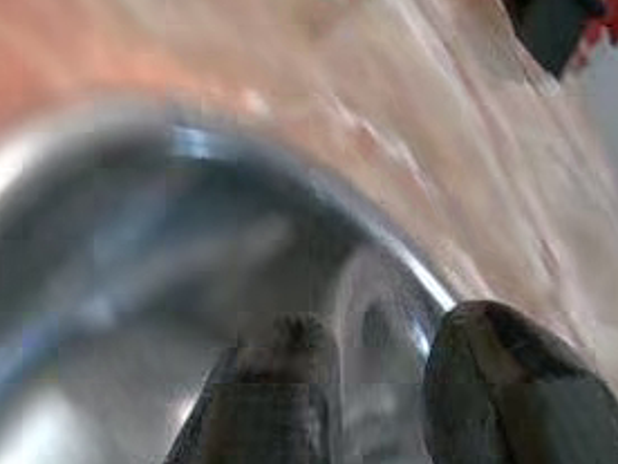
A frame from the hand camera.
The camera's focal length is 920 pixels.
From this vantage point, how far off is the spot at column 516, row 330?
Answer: 3.5 inches
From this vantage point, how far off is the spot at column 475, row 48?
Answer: 23.8 inches
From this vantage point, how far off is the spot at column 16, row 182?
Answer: 6.1 inches
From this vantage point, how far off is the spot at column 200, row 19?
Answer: 12.4 inches
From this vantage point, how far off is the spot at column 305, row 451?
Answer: 2.7 inches
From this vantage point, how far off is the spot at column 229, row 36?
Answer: 12.8 inches
